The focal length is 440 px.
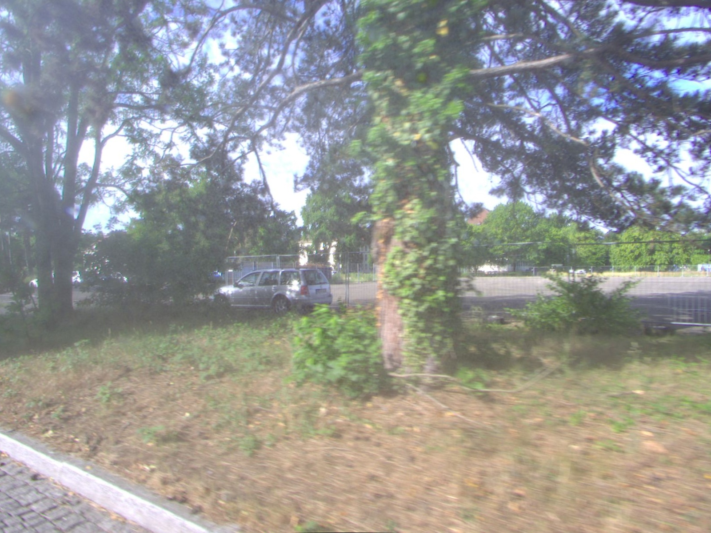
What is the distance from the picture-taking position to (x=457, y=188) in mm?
4034

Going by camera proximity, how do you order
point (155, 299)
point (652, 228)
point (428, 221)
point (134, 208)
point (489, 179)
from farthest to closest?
point (489, 179) → point (134, 208) → point (155, 299) → point (652, 228) → point (428, 221)

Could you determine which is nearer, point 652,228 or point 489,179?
point 652,228

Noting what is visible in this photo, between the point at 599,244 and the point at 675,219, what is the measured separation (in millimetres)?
2375

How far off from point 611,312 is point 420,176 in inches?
281

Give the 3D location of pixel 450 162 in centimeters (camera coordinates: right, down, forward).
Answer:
(87, -92, 403)

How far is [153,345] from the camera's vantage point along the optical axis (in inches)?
255

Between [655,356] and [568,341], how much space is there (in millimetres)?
1470

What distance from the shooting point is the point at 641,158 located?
27.6 ft

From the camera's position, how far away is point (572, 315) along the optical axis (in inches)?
361

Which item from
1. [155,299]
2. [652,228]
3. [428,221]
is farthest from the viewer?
[155,299]

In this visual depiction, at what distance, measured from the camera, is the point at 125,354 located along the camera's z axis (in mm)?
5580

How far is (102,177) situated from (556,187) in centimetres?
1411

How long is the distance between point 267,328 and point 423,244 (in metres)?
5.10

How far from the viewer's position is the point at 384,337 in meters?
4.13

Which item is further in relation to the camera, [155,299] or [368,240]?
[368,240]

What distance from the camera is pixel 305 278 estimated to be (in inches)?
514

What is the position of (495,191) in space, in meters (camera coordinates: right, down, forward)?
(4.19, -2.17, 13.28)

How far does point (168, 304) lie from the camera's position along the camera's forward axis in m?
11.4

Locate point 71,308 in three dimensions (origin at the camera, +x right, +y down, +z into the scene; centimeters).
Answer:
(-692, 97, 1043)

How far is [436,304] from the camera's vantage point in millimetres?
3902

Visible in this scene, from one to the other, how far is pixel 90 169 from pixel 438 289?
458 inches

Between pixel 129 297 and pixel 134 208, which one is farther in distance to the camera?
pixel 134 208
